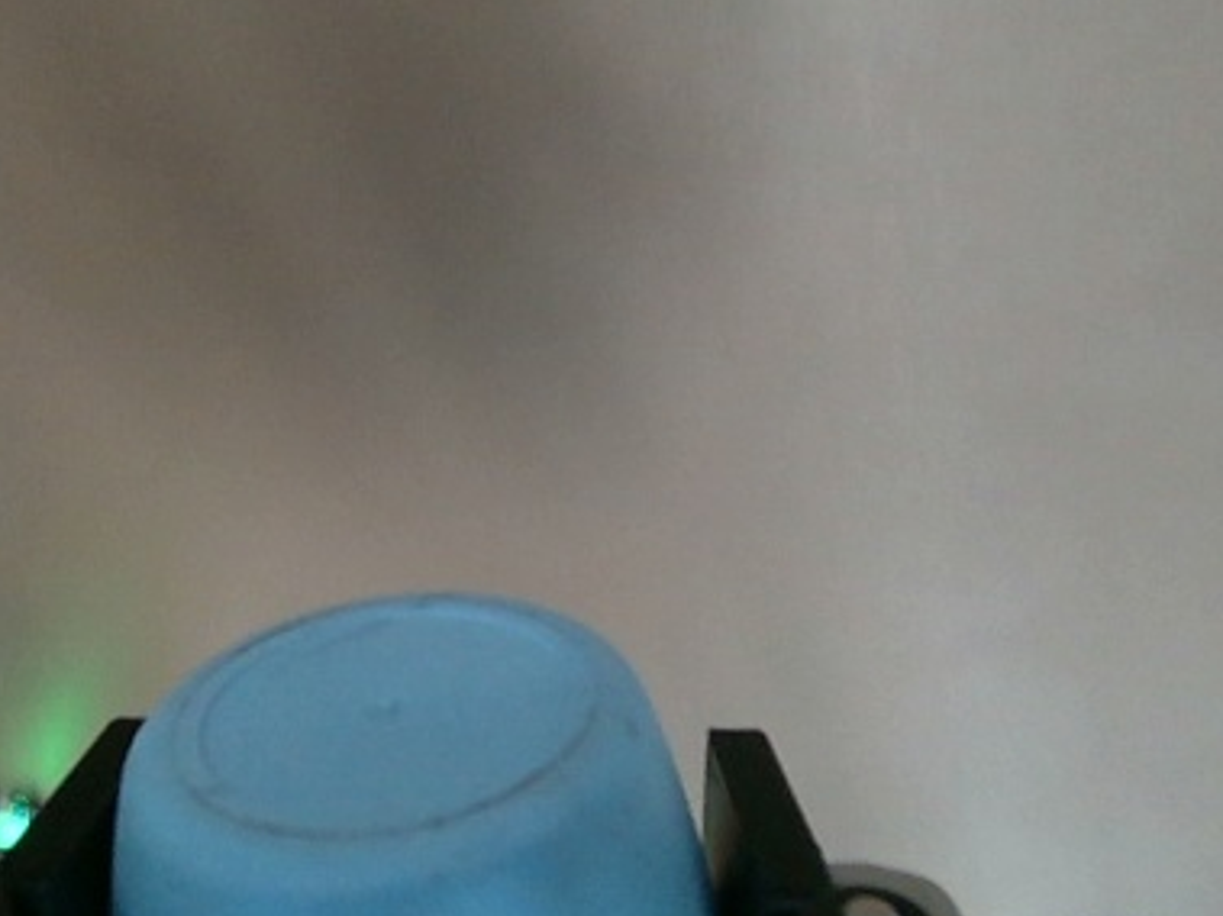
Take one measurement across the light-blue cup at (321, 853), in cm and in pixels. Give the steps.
Real size ≈ 5.9 cm
Edges: (117, 853), (698, 853)
Size in pixels = 698 - 117 = 581 px
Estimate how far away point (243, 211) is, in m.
0.547
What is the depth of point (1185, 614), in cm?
73.6
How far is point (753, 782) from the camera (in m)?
0.141
